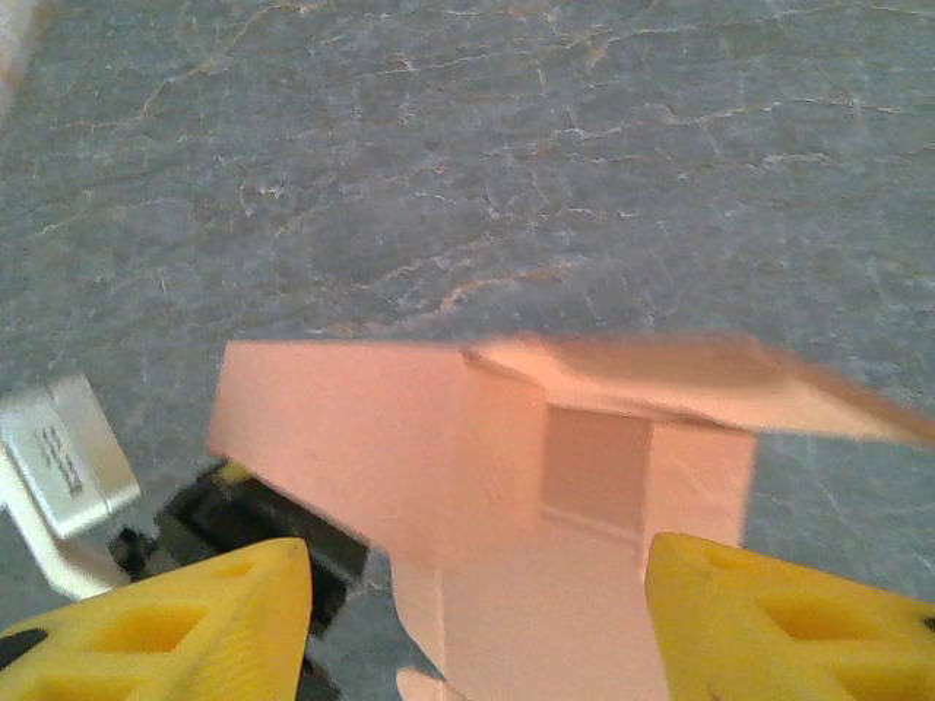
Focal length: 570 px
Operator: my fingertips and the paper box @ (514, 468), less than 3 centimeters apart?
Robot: yes
